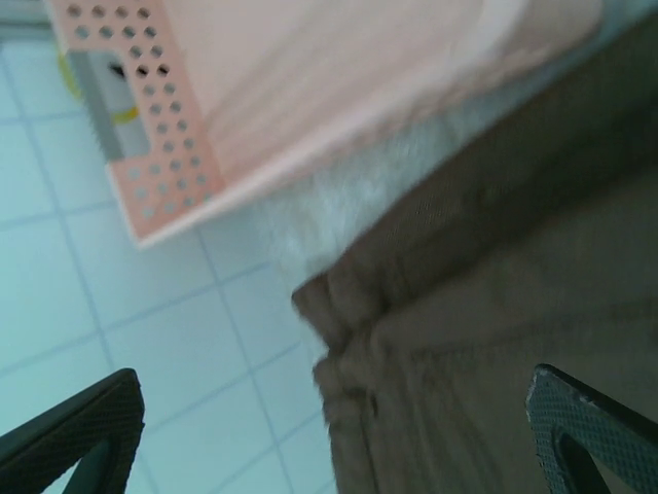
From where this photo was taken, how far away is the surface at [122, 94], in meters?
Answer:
0.309 m
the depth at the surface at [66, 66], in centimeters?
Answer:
30.5 cm
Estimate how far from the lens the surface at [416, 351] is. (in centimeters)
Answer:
19.2 cm
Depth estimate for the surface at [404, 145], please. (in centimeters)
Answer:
19.2 cm
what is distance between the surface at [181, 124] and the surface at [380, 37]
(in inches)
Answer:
8.0 in
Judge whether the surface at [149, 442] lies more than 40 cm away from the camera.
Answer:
Nope
